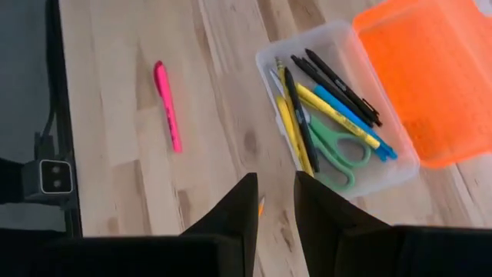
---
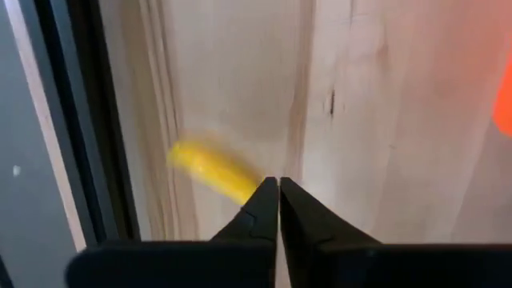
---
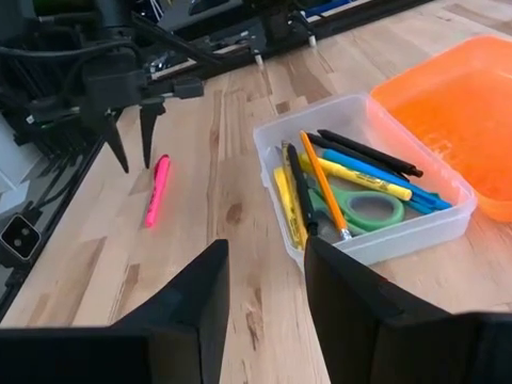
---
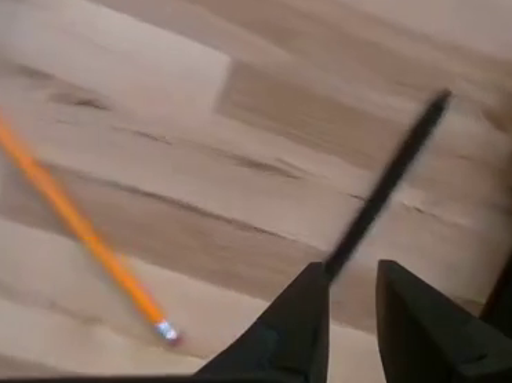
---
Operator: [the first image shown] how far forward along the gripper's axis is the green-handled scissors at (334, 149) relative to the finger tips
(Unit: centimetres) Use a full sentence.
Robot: Only counting the approach direction, the green-handled scissors at (334, 149) are forward of the fingertip plane by 18.7 cm.
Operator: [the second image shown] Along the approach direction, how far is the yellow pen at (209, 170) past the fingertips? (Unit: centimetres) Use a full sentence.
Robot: Depth-wise, along the approach, the yellow pen at (209, 170) lies in front of the fingers by 3.2 cm.
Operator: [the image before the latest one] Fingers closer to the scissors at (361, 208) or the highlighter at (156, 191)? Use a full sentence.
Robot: From the fingertips, the nearer of the highlighter at (156, 191) and the scissors at (361, 208) is the scissors.
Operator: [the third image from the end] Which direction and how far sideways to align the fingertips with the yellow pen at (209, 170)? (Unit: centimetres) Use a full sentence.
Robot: The TCP must translate sideways to align with the yellow pen at (209, 170), by 3.6 cm to the left.
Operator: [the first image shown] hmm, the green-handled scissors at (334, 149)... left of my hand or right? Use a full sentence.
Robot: Relative to the gripper, the green-handled scissors at (334, 149) are on the right.
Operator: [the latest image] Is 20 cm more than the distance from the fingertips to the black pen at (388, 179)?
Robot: Yes
